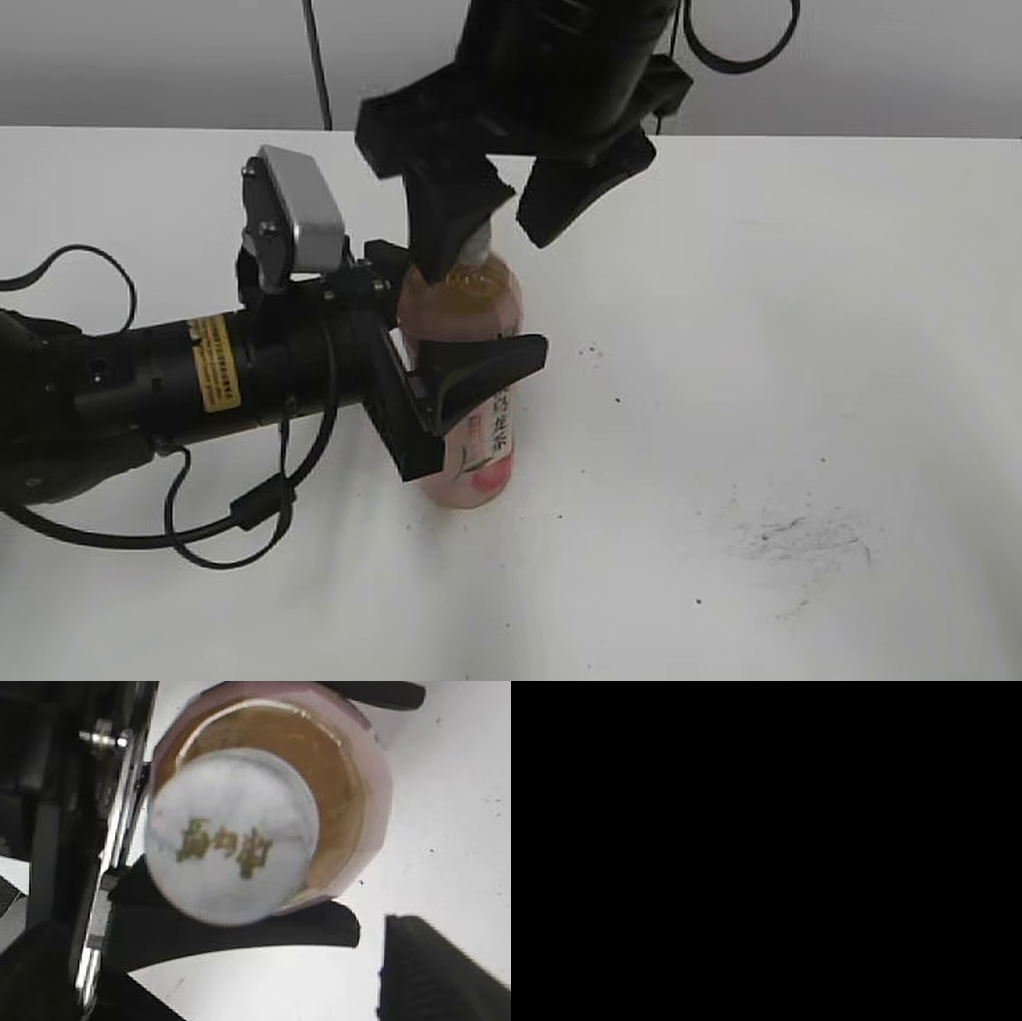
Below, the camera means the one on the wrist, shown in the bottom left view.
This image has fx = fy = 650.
offset from gripper axis to the cap at 231,839: 0.0 inches to the right, then 1.2 inches up
the cap at 231,839 camera depth: 4.0 inches
